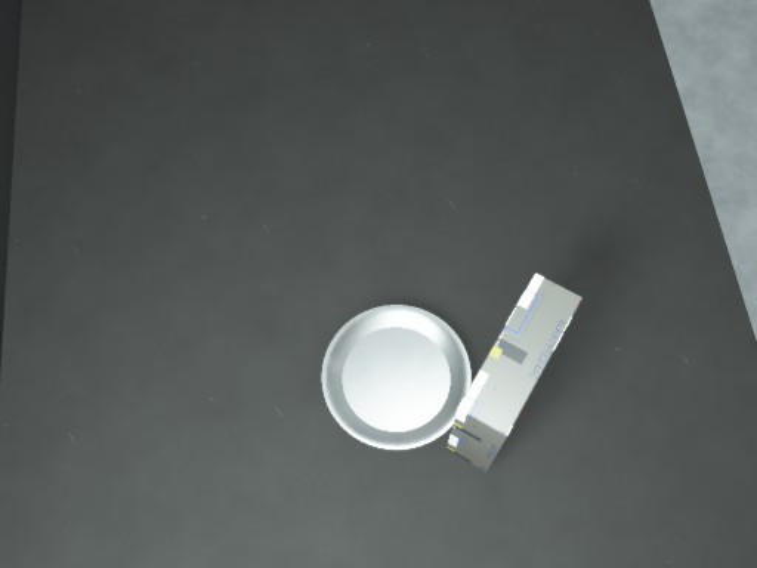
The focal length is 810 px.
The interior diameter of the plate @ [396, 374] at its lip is 0.144 m.
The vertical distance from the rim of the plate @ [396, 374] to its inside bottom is 0.012 m.
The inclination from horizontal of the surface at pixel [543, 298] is 0°.
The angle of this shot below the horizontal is 68°.
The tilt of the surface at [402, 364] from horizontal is 0°.
